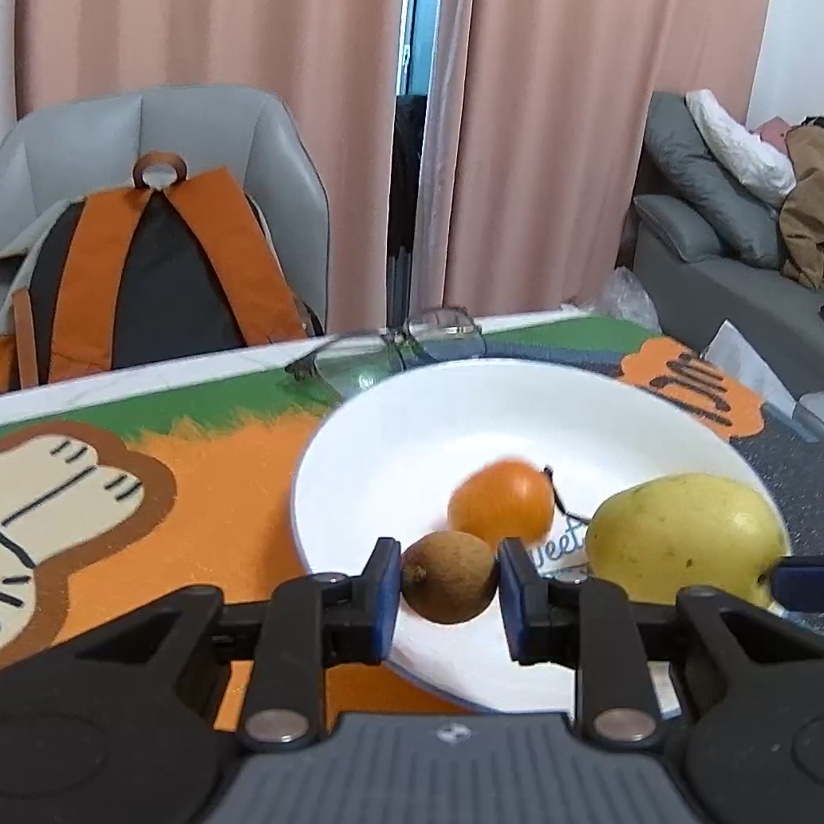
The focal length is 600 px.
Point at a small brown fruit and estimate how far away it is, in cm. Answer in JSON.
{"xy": [447, 578], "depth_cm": 13.3}
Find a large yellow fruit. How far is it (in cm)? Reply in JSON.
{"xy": [664, 535], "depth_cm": 18.8}
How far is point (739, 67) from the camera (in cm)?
185.9
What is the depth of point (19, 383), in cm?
46.0
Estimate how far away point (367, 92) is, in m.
1.26
